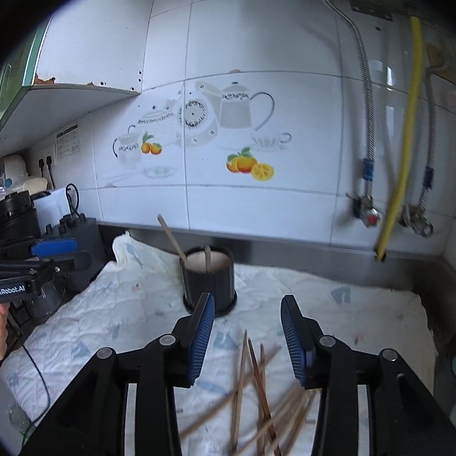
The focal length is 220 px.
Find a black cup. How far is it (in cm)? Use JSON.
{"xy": [218, 282], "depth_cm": 37.3}
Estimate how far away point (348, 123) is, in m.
0.338
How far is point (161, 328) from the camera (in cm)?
36.6
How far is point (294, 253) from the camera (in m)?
0.451
